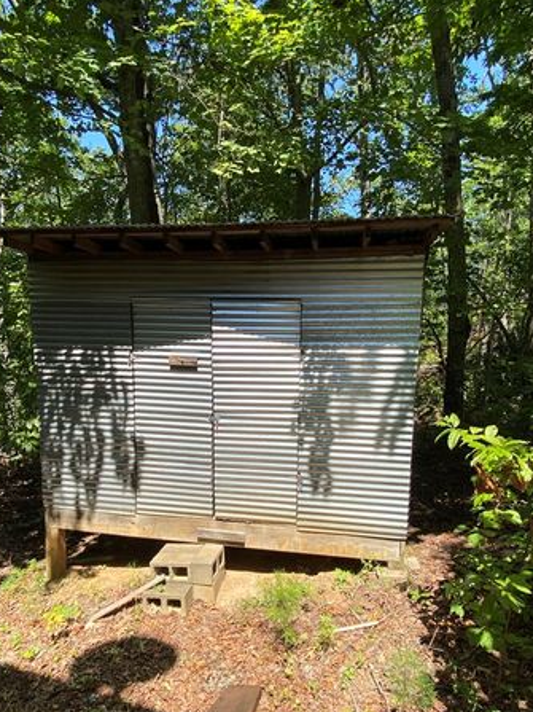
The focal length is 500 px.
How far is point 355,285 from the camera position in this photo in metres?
4.67

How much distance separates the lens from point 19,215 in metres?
11.6

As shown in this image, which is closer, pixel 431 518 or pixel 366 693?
pixel 366 693

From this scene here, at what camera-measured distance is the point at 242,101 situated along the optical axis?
8497mm

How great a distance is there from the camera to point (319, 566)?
5244 mm

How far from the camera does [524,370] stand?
661 centimetres

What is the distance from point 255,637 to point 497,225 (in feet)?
46.0

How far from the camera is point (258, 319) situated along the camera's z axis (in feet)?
16.1

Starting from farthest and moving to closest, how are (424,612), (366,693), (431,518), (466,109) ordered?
(466,109), (431,518), (424,612), (366,693)

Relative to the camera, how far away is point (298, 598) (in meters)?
4.56

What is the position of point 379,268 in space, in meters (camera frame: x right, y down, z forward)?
(1.02, -0.77, 4.61)

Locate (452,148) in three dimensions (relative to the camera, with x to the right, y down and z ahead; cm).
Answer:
(259, -285, 728)

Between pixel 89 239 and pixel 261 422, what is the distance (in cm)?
244

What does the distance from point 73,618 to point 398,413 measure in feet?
12.5

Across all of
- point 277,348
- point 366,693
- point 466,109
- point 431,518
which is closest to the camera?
point 366,693

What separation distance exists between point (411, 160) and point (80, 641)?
25.6 feet

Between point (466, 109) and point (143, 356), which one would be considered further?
point (466, 109)

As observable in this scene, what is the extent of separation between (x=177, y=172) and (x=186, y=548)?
8.69 metres

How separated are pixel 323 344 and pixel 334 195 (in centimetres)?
1205

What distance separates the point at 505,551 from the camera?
167 inches

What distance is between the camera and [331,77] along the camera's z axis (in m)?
12.4

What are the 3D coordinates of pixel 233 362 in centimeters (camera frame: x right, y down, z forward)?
(-34, 8, 497)

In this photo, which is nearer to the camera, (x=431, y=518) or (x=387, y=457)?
(x=387, y=457)
